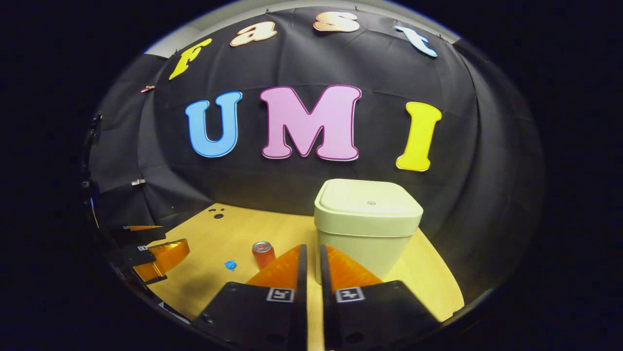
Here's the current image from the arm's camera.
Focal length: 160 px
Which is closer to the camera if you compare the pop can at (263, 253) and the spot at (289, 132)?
pop can at (263, 253)
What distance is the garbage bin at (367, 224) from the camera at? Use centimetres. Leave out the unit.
21.7
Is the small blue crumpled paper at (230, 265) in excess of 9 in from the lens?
yes
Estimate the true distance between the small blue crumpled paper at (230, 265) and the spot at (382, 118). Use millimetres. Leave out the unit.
740
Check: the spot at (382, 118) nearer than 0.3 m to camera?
no
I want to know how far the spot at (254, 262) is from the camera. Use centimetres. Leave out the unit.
41.5
